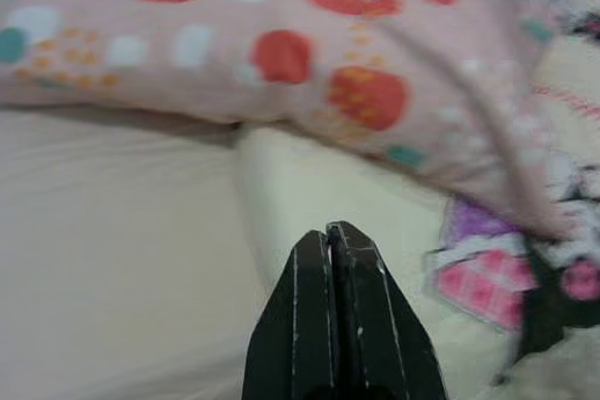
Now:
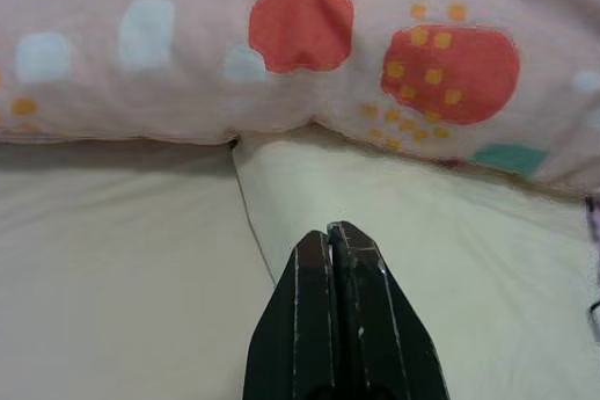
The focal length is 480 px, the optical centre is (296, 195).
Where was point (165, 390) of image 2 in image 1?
[166, 265]
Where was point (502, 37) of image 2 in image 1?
[400, 80]
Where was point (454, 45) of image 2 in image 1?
[372, 81]
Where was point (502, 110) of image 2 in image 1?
[397, 124]
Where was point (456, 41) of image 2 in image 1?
[374, 78]
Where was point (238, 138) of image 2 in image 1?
[238, 123]
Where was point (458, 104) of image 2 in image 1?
[372, 118]
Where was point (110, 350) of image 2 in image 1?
[136, 239]
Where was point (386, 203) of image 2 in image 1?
[323, 174]
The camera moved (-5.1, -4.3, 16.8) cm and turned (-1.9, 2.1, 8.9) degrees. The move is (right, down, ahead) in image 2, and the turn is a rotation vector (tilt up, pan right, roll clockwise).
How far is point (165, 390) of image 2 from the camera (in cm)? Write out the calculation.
Match in image 1: (166, 265)
Lens distortion: small
With the camera's turn undone = (166, 265) rotated by (1.9, -2.1, -8.9) degrees = (159, 270)
Parallax in y = 270 - 390 = -120 px
Pixels from centre = 270 - 195 = 75 px
Depth = (focal length * move down - pixels from centre * move ahead) / parallax = (480 * (-4.3) - 75 * 16.8) / (-120) = (-2064 - 1260) / (-120) = -3324 / (-120) = 27.7 cm
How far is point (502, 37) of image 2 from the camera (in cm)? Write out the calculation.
Match in image 1: (400, 80)
Lens distortion: small
With the camera's turn undone = (400, 80) rotated by (1.9, -2.1, -8.9) degrees = (362, 50)
Parallax in x = 362 - 502 = -140 px
Pixels from centre = 362 - 296 = 66 px
Depth = (focal length * move right - pixels from centre * move ahead) / parallax = (480 * (-5.1) - 66 * 16.8) / (-140) = (-2448 - 1108.8) / (-140) = -3556.8 / (-140) = 25.4 cm
